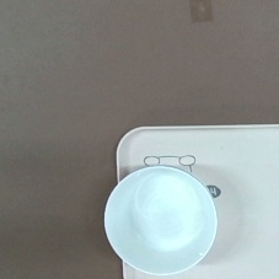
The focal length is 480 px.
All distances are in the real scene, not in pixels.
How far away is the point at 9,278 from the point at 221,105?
33.1cm

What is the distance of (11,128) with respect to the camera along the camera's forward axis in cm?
57.6

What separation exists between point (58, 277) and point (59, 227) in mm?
62

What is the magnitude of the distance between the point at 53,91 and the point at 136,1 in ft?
0.452

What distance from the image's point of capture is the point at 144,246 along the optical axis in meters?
0.541

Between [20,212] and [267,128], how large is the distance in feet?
1.004

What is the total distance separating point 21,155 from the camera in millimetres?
578

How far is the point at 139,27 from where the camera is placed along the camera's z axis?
0.539 meters

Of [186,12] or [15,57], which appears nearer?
[186,12]

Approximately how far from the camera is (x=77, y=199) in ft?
1.882

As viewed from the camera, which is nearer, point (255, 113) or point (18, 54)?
point (255, 113)

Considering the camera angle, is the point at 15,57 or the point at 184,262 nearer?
the point at 184,262

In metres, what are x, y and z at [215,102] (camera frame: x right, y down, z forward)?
(0.087, -0.041, 0.536)

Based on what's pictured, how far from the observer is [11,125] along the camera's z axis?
575 millimetres

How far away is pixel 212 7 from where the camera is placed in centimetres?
52.4

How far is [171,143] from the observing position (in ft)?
1.799

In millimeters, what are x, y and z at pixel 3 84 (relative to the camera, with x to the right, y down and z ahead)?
(-151, -62, 571)
